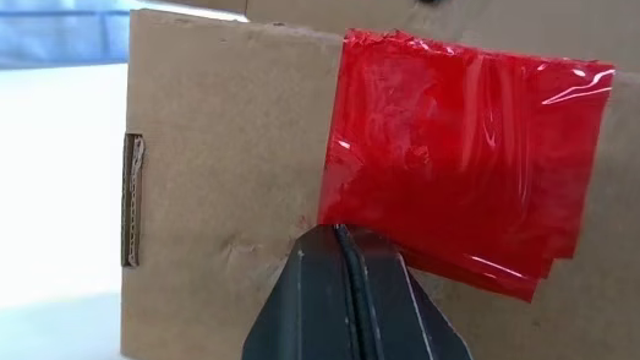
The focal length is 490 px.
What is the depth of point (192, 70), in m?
0.102
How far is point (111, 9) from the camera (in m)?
0.443
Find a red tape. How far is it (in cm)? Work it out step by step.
Pixel: (459, 162)
Opposite edges: (328, 145), (587, 185)
Span in the image = √((587 - 328)² + (185 - 145)²) = 262 px
True span ≈ 4.7 cm
Distance from the camera = focal length × true span / span in the image = 490 × 4.7 / 262 = 8.8 cm
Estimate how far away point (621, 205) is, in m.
0.086
